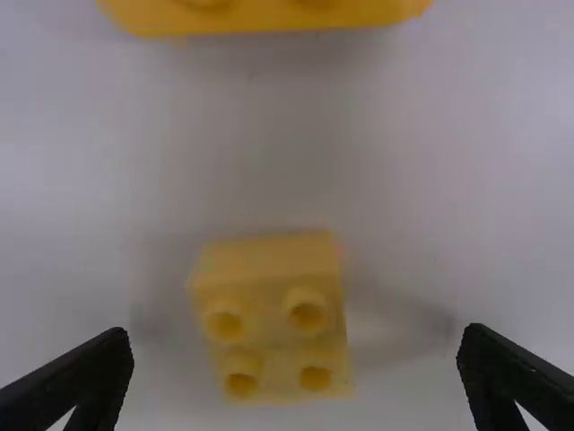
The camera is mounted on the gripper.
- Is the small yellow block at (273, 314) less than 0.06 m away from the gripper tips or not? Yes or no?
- Yes
